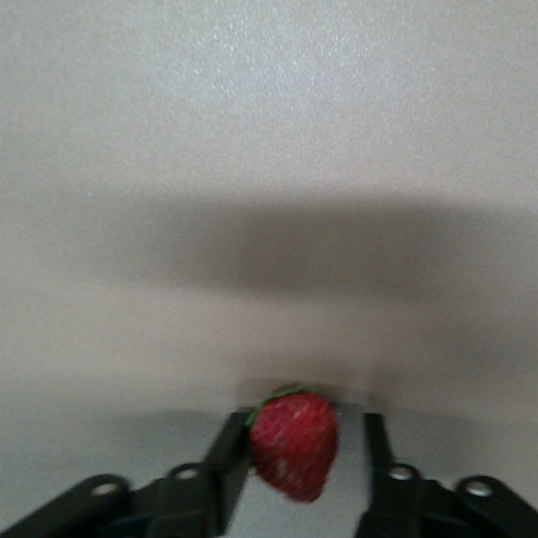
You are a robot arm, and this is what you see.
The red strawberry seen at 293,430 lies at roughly 137 mm from the camera.
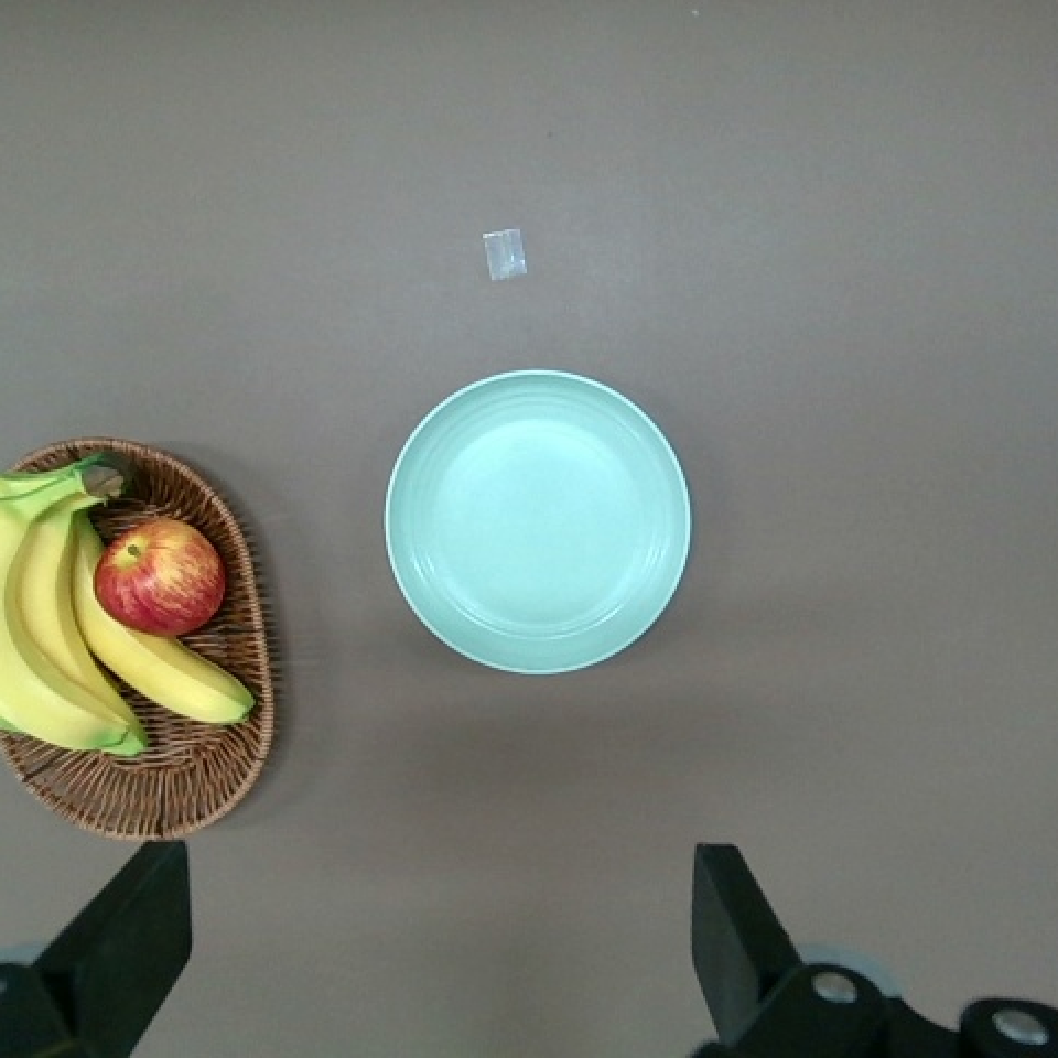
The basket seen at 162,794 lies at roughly 601 mm from the camera.
